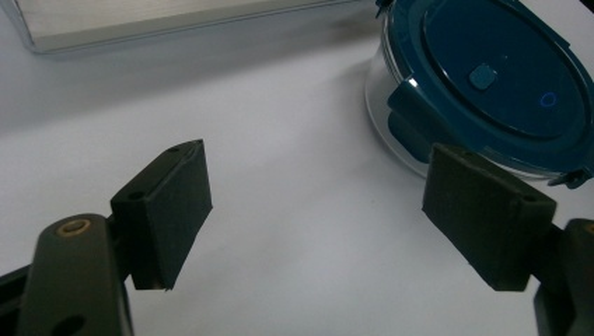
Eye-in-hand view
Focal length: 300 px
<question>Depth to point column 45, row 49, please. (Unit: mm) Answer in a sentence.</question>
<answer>From the lens, point column 45, row 49 is about 169mm away.</answer>
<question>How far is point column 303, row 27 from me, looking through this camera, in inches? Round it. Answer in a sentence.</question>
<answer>The estimated depth of point column 303, row 27 from the camera is 10in.</answer>
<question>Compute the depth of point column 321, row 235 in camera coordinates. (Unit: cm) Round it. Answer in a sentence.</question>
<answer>The distance from the camera to point column 321, row 235 is 17cm.</answer>
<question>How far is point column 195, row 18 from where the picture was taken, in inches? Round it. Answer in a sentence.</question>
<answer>The z-distance from the camera to point column 195, row 18 is 8in.</answer>
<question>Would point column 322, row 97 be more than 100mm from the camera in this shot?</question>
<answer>Yes.</answer>
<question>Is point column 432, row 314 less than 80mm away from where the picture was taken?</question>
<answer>No.</answer>
